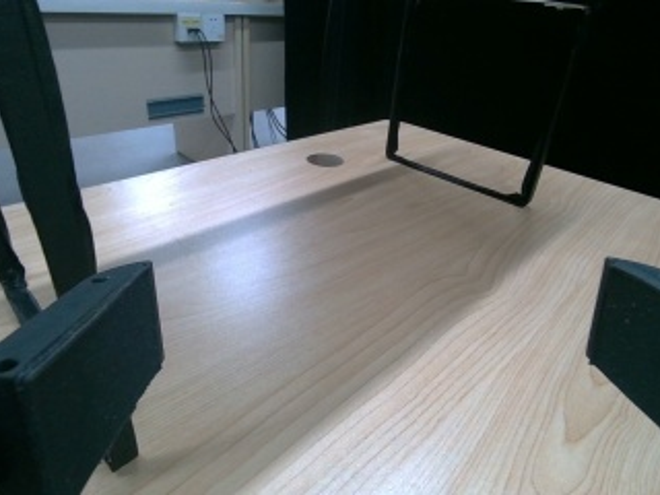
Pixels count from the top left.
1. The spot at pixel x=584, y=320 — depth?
35.9 cm
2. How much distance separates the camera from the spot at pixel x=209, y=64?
176.4 cm
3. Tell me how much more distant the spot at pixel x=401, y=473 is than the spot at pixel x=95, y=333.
16.7 cm
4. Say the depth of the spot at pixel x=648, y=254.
46.1 cm
